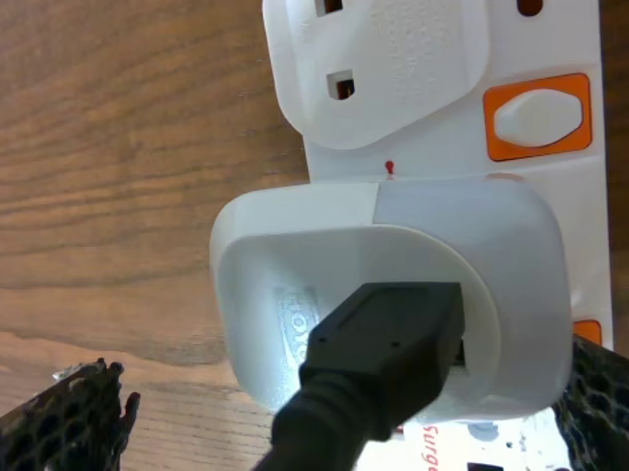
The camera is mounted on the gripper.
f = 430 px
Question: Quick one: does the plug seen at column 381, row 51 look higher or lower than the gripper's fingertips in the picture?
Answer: Higher

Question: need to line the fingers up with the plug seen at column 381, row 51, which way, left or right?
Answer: Right

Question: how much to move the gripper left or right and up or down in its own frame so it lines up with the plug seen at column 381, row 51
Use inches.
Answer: Right 0.5 inches, up 2.7 inches

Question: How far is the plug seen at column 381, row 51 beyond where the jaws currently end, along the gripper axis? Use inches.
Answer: About 1.0 inches

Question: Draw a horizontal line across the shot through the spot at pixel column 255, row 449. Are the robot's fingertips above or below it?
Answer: Above

